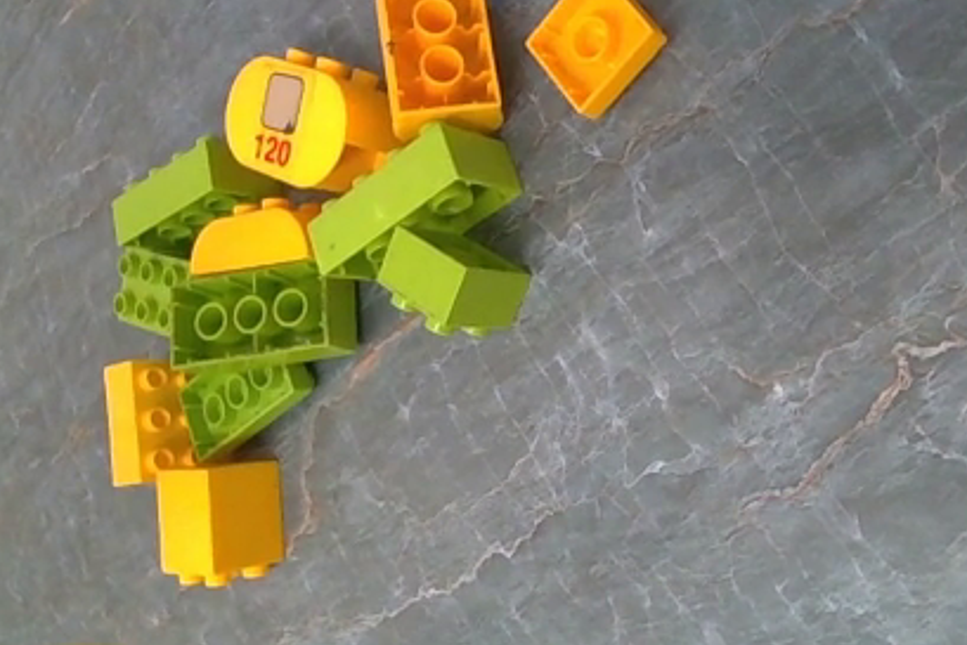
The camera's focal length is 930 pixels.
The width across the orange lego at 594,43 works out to 3.3 cm.
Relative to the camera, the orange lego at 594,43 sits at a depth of 27.1 cm.
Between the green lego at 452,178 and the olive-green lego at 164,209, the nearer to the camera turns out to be the green lego.
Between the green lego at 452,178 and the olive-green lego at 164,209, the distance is 14.4 cm.
